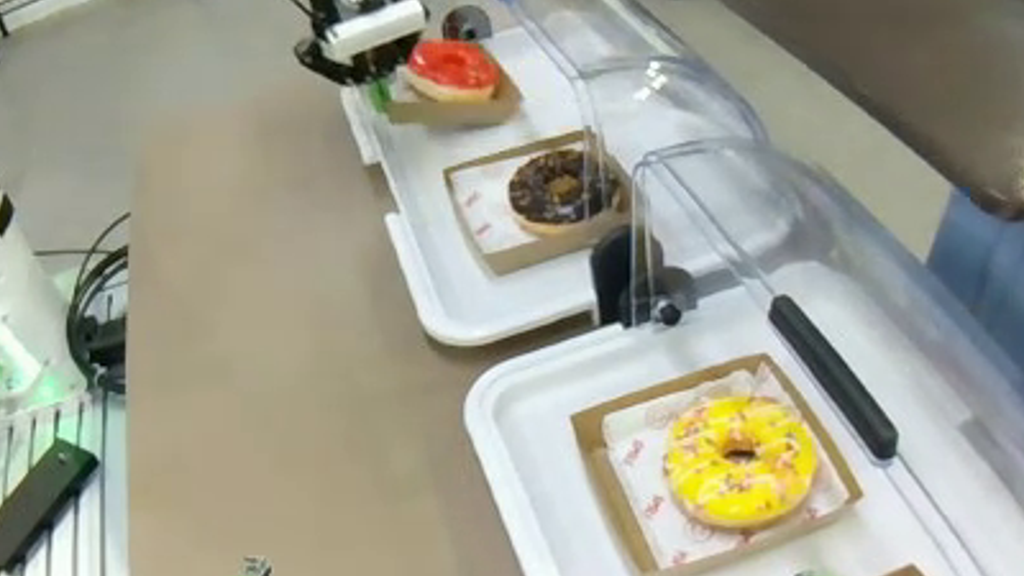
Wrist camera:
**Width of the yellow donut please.**
~3.7 in

**distance camera the box seen at x=590, y=423**
~23.4 in

